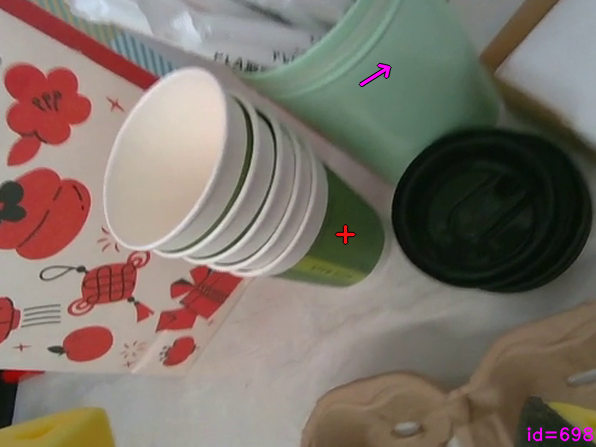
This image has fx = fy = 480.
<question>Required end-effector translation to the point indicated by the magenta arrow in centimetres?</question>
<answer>It's 3.5 centimeters to the right, 5.1 centimeters up and 17.4 centimeters forward.</answer>
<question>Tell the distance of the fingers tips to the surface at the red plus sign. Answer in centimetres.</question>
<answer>approx 20.1 centimeters</answer>
